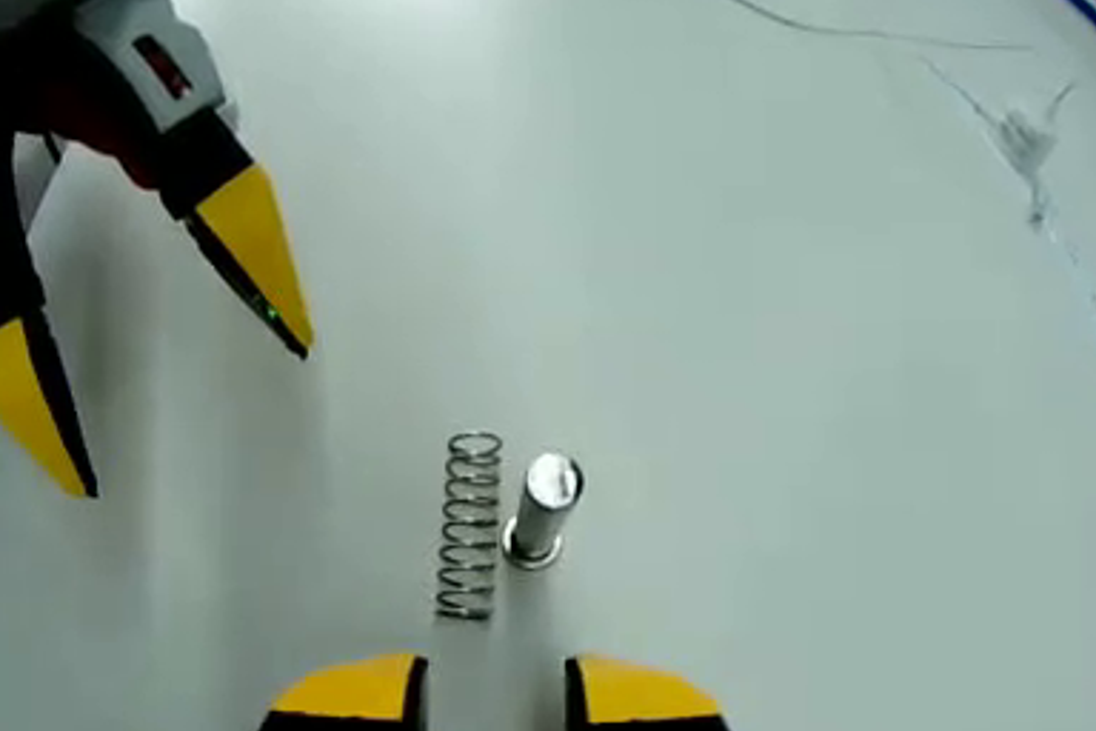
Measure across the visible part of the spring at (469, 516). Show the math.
Actual size ~ 5.5 cm
Edges: (463, 619), (474, 433)
Size in the image = sqrt((474 - 463)**2 + (619 - 433)**2) = 186 px
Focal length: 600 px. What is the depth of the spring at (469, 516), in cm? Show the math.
Distance = focal length * actual size / size in the image = 600 * 5.5 / 186 = 17.7 cm
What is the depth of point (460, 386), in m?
0.189
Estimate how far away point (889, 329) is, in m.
0.208
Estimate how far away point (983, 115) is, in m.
0.305
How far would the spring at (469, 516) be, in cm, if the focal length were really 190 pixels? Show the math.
Distance = focal length * actual size / size in the image = 190 * 5.5 / 186 = 5.6 cm
